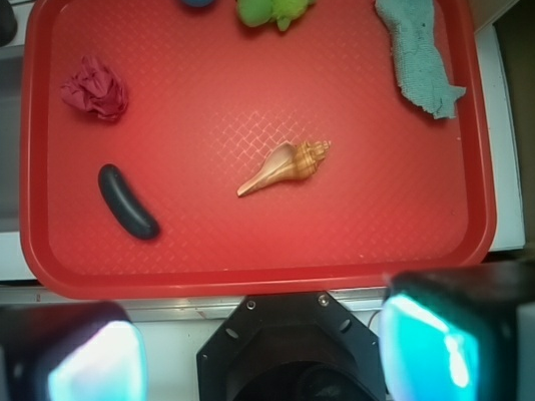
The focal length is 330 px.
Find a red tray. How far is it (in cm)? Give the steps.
Pixel: (261, 271)
Edges: (22, 133), (483, 117)
Span in pixels = sqrt((483 - 22)^2 + (133 - 117)^2) = 461 px
Physical span: about 40.5 cm
Distance = focal length * physical span / span in pixels = 330 * 40.5 / 461 = 29.0 cm
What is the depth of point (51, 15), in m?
0.290
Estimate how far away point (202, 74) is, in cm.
29.4
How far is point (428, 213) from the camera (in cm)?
29.1
